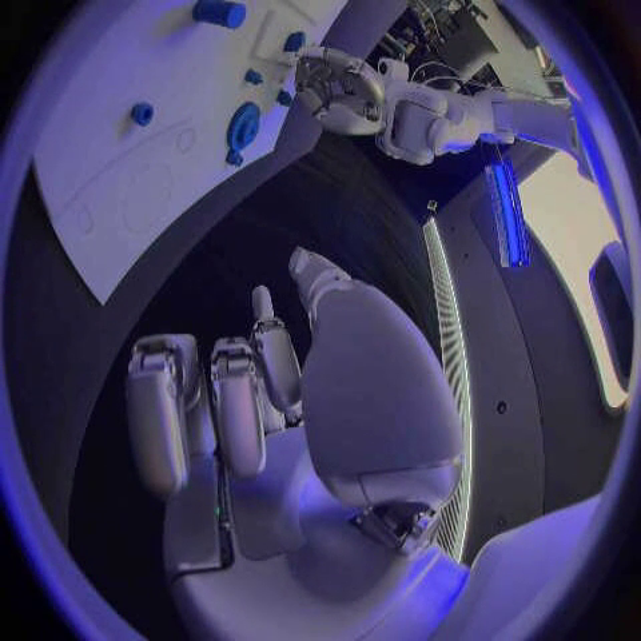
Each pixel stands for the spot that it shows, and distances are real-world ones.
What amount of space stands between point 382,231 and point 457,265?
3.607 ft

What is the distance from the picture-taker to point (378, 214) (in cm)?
163.4

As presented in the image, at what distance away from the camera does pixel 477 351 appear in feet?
3.89

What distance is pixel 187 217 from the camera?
22.5cm

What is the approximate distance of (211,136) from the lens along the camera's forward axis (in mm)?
158

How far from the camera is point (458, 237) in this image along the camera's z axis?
185.1 cm

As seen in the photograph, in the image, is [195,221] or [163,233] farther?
[195,221]

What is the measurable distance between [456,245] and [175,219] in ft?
8.90

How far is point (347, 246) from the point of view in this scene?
1172 millimetres

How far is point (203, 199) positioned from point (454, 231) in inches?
112.18

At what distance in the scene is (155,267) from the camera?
20.6cm

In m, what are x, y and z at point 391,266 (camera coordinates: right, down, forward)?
(0.660, -0.367, 1.439)

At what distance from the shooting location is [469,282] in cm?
150.3

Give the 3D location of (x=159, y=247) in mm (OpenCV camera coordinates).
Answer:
(-222, -83, 195)

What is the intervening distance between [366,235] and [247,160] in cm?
124.4

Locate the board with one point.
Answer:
(120, 148)

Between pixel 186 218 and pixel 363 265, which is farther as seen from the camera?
pixel 363 265

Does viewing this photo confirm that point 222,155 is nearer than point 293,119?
Yes
